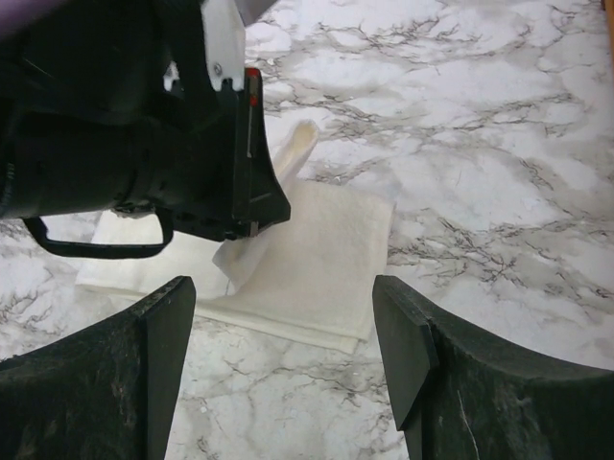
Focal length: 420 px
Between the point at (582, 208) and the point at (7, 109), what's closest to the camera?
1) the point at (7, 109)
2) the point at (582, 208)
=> 1)
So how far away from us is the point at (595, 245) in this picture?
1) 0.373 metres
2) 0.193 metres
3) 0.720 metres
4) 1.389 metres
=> 1)
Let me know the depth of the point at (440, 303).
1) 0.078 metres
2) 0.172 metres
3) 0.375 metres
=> 3)
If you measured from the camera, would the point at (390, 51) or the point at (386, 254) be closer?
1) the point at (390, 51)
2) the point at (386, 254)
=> 2)
